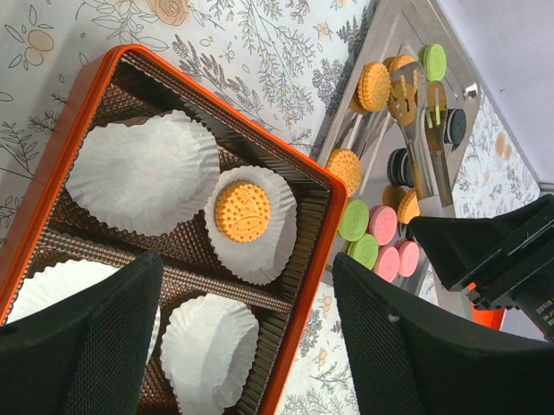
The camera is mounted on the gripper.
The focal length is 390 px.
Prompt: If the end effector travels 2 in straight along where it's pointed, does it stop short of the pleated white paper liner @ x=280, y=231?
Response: yes

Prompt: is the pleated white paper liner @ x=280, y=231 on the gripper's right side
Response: yes

